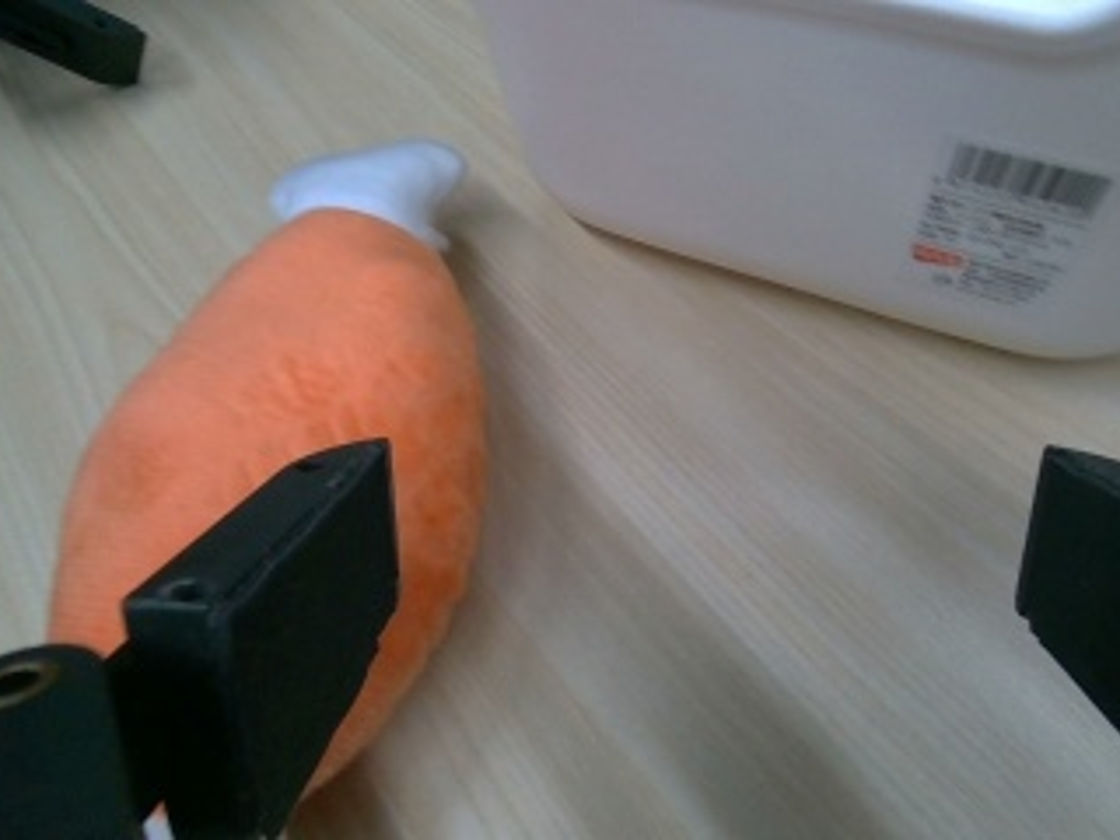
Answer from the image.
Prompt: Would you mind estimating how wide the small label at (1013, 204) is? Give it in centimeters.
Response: Roughly 2.7 centimeters

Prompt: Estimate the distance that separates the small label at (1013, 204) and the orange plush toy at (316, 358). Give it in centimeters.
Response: Roughly 12.8 centimeters

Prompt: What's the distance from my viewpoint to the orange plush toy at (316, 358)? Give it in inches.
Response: Roughly 5.5 inches

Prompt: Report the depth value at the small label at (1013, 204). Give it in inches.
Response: Roughly 5.2 inches

